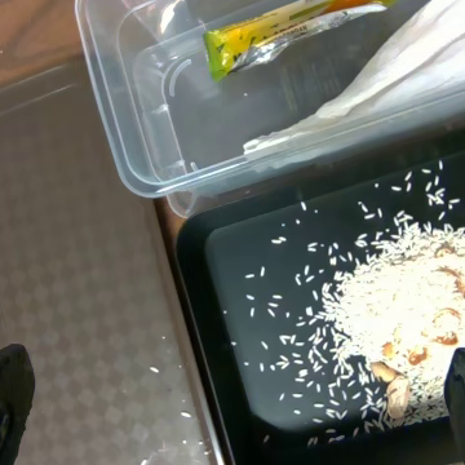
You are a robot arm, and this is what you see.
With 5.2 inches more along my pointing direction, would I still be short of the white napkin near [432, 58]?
yes
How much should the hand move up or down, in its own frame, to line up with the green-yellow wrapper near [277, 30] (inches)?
up 3.0 inches
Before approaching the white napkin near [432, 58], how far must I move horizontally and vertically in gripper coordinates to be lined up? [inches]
right 5.1 inches / up 2.4 inches
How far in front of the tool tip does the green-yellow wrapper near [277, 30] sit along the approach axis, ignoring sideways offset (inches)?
9.5 inches
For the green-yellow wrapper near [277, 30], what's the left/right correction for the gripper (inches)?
right 1.1 inches
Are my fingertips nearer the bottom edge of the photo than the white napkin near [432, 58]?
yes
